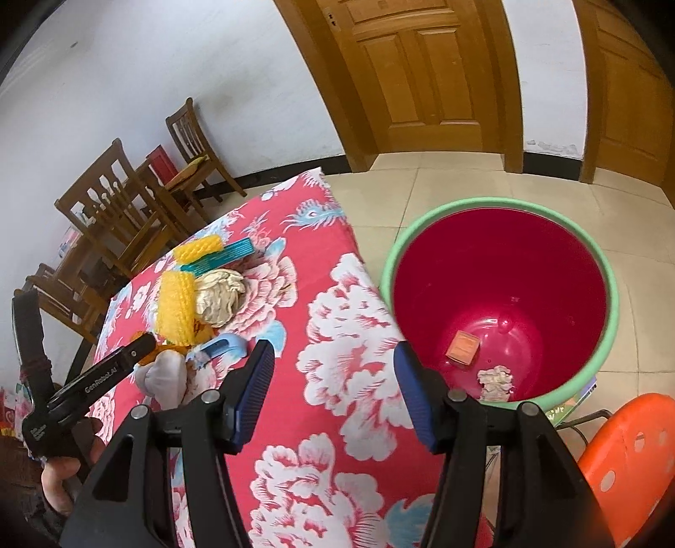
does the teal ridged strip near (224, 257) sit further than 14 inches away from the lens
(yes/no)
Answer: No.
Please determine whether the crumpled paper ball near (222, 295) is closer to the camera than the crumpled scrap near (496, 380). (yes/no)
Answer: Yes.
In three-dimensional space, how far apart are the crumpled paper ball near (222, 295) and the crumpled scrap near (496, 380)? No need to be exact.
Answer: Around 16 inches, point to point.
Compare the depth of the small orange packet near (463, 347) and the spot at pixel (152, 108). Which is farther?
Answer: The spot at pixel (152, 108) is deeper.
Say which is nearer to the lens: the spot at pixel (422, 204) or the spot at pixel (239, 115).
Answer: Going with the spot at pixel (422, 204).
